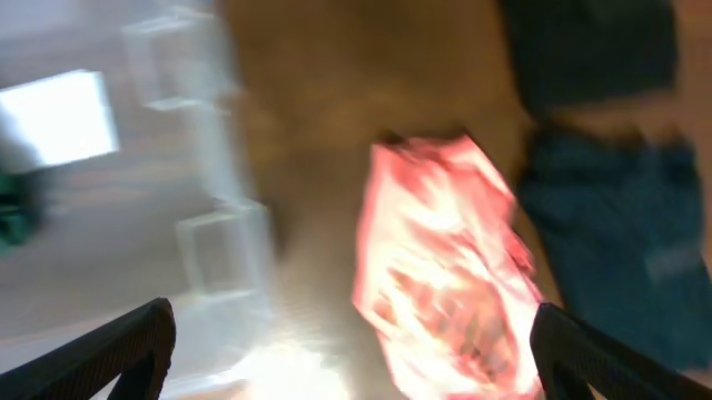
If you counted objects on each side of the photo's vertical midline, which side's count, right or left, would include the black garment at pixel [612, 198]? right
Say the black garment at pixel [612, 198] is blown leftward. Does it drift toward the edge or the middle of the image? the middle
